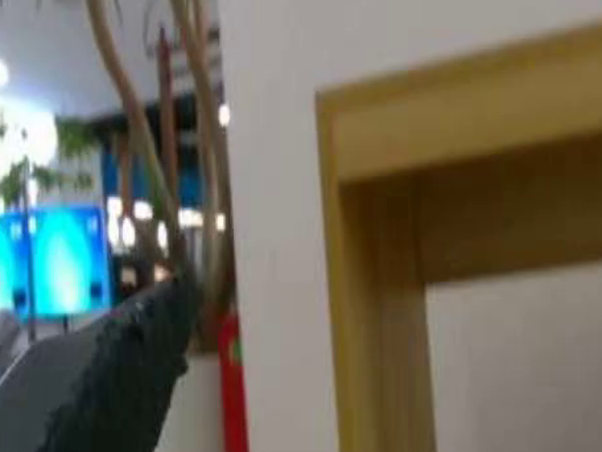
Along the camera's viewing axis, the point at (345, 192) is 35.2 inches out.
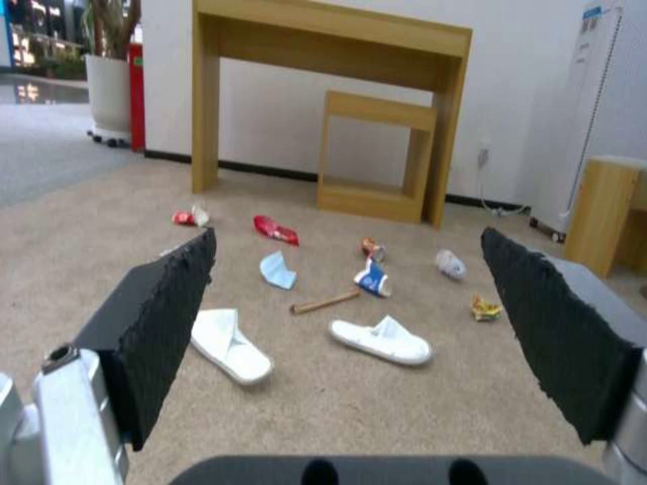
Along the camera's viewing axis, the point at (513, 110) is 86.8 inches out.
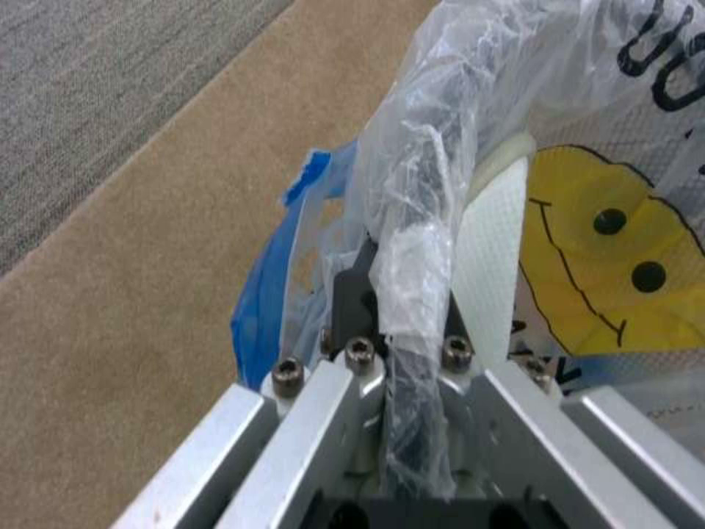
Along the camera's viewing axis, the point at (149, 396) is 14.9 inches out.
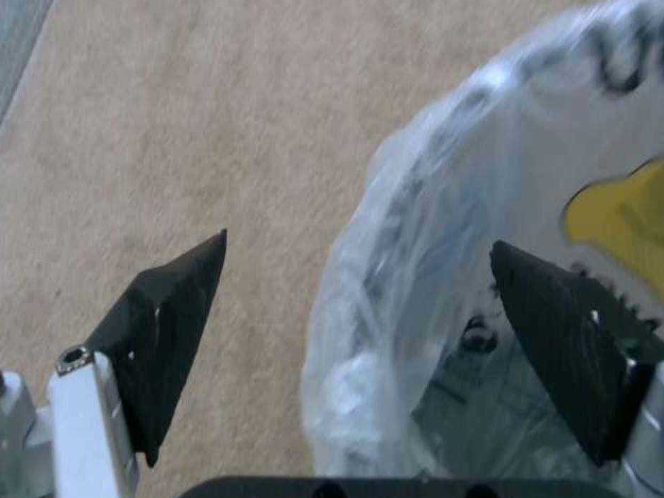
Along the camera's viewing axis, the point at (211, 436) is 13.2 inches out.
